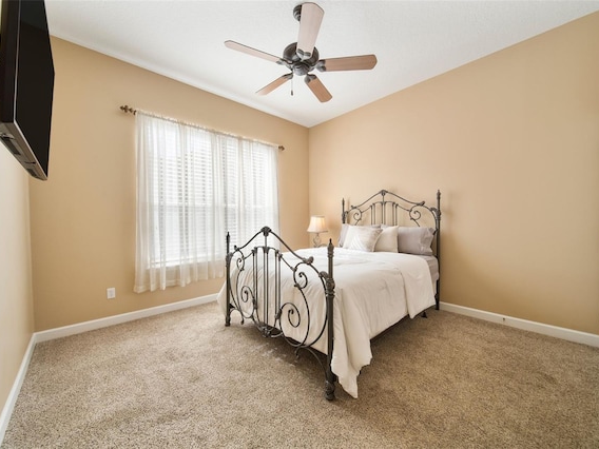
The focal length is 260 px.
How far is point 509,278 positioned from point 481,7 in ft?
8.57

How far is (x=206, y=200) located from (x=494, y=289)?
3675 mm

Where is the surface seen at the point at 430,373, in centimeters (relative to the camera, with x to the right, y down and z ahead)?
(99, 112, 192)

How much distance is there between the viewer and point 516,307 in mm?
2686

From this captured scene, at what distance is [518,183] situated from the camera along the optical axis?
266 cm

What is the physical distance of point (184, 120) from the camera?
3464mm

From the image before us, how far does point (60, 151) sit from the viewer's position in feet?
8.87

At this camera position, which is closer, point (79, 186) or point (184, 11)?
point (184, 11)

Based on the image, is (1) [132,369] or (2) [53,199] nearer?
(1) [132,369]

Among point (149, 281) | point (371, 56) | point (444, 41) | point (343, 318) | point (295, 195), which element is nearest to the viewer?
point (343, 318)

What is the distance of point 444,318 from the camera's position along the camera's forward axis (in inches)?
116

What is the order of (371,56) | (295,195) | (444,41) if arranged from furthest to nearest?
(295,195) → (444,41) → (371,56)

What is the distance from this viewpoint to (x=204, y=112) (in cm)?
368

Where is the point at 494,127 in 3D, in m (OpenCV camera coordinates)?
(2.15, -1.07, 2.82)

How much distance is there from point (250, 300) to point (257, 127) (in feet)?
9.40

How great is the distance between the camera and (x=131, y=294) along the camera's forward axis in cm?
311

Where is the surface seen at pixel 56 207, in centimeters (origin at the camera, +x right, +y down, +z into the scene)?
(-238, -17, 268)

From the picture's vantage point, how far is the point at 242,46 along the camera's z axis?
213cm

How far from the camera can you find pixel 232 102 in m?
3.97

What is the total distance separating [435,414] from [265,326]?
1.43 metres

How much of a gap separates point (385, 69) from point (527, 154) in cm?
183

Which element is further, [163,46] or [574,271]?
[163,46]

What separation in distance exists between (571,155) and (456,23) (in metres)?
1.63
